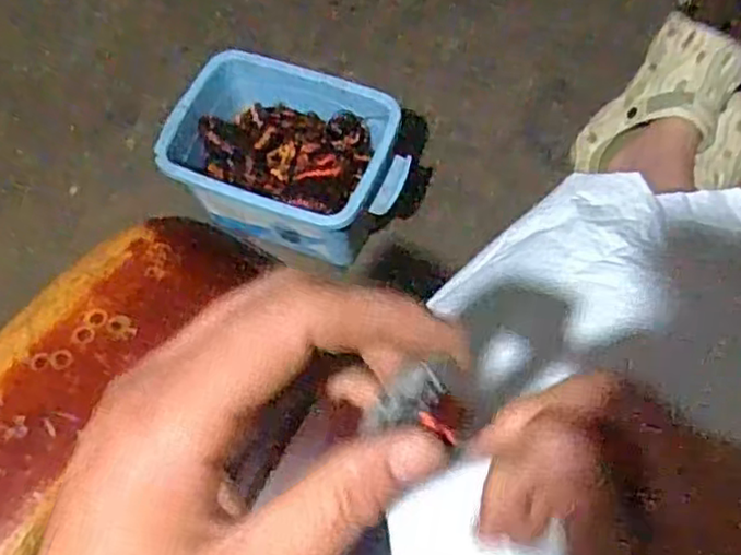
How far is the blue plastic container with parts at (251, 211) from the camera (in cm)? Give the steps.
Endpoints: (168, 116), (401, 192)
True span ~ 31.1 cm
Span in the image = sqrt((401 - 168)**2 + (192 - 116)**2) = 245 px
Focal length ~ 750 px
Distance from the camera = focal length * true span / span in the image = 750 * 31.1 / 245 = 95.2 cm
